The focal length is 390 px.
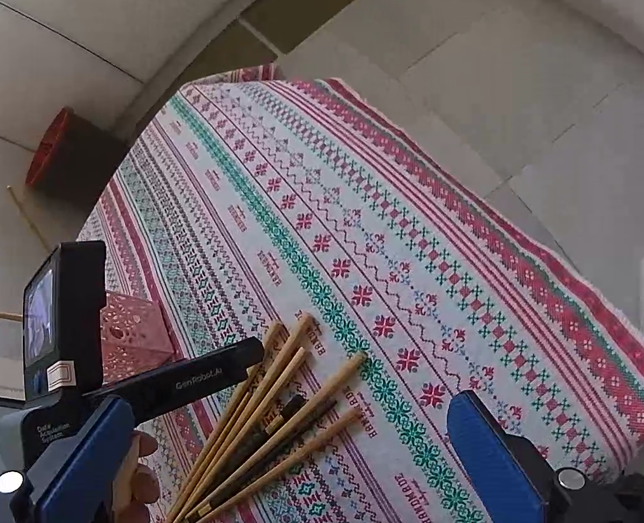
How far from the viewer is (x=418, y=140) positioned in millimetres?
607

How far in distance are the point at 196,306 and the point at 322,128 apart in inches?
8.30

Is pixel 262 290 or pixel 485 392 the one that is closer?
pixel 485 392

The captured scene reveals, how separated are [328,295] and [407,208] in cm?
8.8

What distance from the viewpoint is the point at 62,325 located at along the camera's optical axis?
154mm

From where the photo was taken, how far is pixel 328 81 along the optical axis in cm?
40.0

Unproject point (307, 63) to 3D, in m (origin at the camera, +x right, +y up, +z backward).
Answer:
(-0.027, 0.454, -0.817)

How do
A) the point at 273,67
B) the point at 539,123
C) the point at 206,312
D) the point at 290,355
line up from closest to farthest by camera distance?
the point at 290,355 → the point at 206,312 → the point at 539,123 → the point at 273,67

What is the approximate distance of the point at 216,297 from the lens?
0.361m

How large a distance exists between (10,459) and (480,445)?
0.212 m

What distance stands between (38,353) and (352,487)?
218 millimetres

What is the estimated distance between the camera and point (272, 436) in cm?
27.9

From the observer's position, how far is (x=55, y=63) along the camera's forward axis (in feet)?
2.815

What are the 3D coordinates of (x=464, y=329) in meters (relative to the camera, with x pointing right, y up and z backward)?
(0.090, -0.041, -0.234)

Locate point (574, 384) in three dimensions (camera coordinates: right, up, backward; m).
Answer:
(0.149, -0.068, -0.186)

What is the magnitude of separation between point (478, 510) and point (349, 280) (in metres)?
0.186

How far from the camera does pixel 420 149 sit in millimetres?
329

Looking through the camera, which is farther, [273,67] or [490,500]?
[273,67]

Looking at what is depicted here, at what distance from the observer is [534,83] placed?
51.8 centimetres

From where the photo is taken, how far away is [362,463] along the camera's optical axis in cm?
24.2

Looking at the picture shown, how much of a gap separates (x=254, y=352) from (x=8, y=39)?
1.183m

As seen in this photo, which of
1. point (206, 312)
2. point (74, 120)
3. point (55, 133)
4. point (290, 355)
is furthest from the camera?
point (55, 133)
